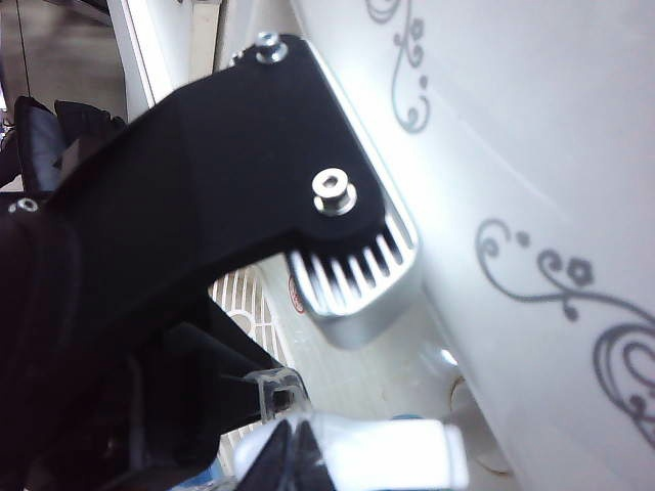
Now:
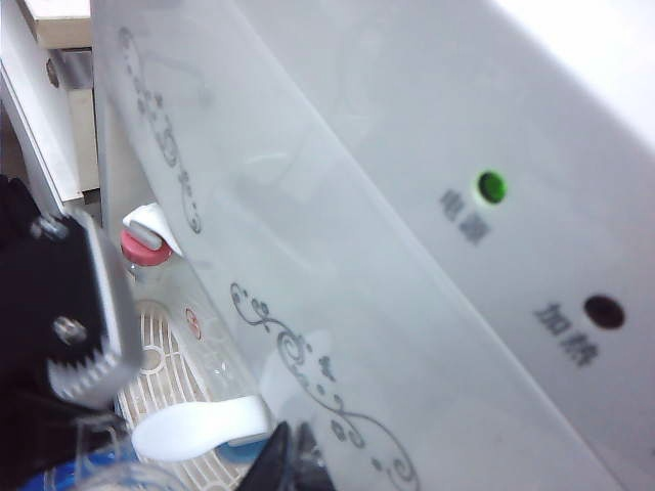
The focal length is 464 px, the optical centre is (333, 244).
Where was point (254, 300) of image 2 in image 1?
[548, 254]
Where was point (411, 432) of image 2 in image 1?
out of view
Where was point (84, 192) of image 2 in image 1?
hidden
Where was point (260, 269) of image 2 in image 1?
[606, 190]
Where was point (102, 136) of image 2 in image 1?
[245, 17]
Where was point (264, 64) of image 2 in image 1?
out of view
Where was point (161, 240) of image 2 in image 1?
hidden
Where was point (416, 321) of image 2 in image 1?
out of view
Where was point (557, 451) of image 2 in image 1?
out of view
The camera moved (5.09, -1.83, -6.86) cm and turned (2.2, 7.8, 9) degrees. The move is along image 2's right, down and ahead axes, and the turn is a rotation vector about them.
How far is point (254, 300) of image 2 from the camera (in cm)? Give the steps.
In image 1: (548, 254)
Lens distortion: small
Corrected for the turn = (548, 254) rotated by (-2.2, -7.8, -9) degrees = (476, 244)
Shift in x = 476 − 254 = 222 px
Pixels from centre = 476 − 333 = 143 px
Depth = (focal length × move right − pixels from centre × move ahead) / shift = (464 × 5.09 − 143 × (-6.86)) / 222 = (2361.76 − (-980.98)) / 222 = 3342.74 / 222 = 15.1 cm
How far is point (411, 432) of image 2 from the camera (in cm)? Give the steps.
In image 1: out of view, so can't triangulate
Depth ≈ 10.7 cm
